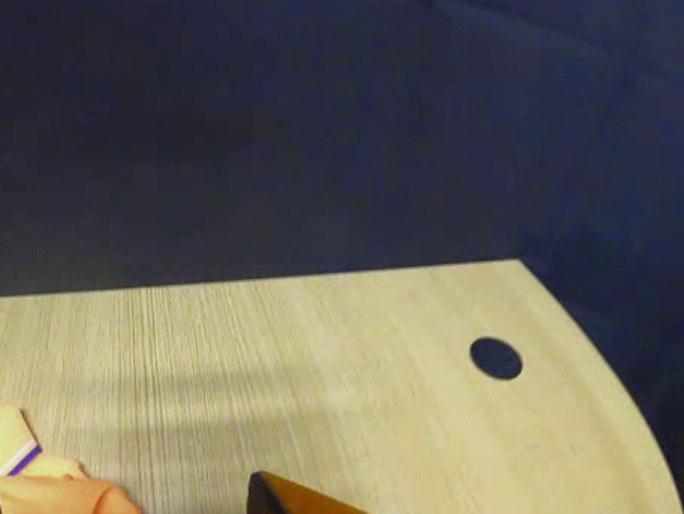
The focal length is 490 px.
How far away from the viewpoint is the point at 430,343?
404mm

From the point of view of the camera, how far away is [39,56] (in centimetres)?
23.8

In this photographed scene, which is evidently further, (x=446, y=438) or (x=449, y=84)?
(x=449, y=84)

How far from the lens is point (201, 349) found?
35.0 cm

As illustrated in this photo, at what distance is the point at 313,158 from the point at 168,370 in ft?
0.701

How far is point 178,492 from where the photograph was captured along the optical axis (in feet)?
0.779

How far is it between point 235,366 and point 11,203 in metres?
0.225

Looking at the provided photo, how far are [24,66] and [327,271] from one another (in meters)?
0.327

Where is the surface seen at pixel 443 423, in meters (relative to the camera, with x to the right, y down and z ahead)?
(0.084, 0.128, 0.329)

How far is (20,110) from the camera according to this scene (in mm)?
255

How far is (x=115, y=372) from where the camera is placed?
1.018ft

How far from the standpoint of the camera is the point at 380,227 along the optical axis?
0.444 m

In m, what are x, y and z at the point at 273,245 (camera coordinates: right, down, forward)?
(-0.060, -0.012, 0.417)

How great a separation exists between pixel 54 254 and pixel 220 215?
0.475ft

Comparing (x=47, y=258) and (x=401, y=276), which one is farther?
(x=401, y=276)

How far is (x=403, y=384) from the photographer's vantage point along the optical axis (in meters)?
0.357

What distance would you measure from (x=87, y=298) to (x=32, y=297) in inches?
2.13

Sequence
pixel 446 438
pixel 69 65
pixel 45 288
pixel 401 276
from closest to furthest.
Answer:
pixel 69 65 < pixel 446 438 < pixel 45 288 < pixel 401 276

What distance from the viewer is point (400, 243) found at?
0.468 metres

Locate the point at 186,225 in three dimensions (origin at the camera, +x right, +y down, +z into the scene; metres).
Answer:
(-0.124, -0.029, 0.370)

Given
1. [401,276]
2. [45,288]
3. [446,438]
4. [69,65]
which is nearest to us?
[69,65]

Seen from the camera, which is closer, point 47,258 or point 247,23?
point 247,23

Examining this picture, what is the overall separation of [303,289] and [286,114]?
18.2 centimetres
